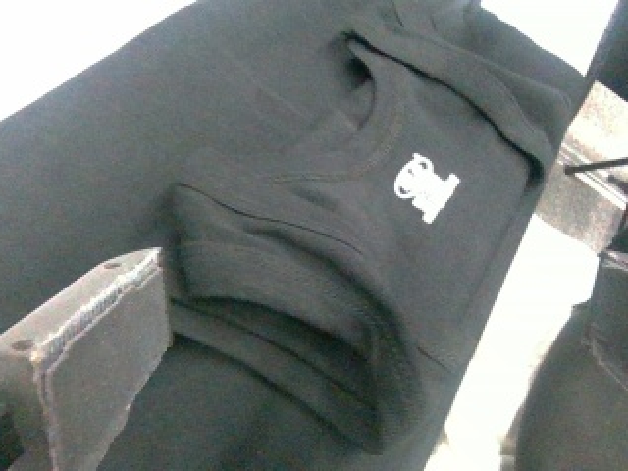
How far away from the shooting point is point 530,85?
217mm

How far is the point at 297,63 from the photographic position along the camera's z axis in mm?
221

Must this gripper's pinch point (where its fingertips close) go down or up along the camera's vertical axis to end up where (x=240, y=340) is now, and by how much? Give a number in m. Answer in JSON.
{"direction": "down", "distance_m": 0.029}

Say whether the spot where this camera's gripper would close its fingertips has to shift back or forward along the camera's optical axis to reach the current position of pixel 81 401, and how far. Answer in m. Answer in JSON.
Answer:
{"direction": "back", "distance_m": 0.049}

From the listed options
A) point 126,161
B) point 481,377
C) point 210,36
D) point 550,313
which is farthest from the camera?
point 550,313

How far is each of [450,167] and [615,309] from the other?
0.13 meters

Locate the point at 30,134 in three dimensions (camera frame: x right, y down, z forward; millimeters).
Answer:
(-109, -39, 170)

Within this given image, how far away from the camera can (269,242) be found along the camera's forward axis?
0.463 ft

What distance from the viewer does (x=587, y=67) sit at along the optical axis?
0.30 metres

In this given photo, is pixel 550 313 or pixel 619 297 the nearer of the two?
pixel 619 297

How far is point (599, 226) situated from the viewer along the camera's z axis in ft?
3.92

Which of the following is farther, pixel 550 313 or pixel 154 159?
pixel 550 313

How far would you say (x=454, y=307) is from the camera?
0.563ft

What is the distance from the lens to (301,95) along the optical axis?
8.38 inches

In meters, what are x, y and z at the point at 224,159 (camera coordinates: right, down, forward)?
(-0.031, -0.026, 0.151)

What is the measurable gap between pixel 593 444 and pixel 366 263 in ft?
0.58

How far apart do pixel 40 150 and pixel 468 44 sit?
0.25 m

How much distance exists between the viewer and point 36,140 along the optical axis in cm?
17.0

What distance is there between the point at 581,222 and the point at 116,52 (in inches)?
51.59

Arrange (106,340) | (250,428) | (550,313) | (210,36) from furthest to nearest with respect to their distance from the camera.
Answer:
(550,313) → (210,36) → (250,428) → (106,340)

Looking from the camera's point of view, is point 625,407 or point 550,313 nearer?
point 625,407

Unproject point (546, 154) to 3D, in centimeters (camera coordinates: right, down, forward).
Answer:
(12.0, -4.2, 21.2)

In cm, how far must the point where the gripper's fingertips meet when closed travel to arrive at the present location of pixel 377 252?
5.2

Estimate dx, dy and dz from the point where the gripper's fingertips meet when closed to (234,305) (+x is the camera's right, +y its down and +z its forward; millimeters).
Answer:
(-44, 16, 36)

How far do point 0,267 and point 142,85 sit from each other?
9.3 cm

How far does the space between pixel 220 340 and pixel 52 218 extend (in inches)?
2.96

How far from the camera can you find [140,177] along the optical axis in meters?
0.17
